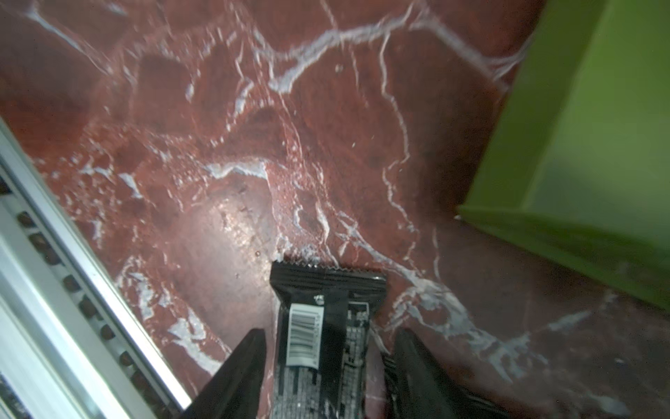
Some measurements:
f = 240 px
Tell me whether the jaws would still fall short of the black packet near (331,300) once pushed 1 inch along their axis. no
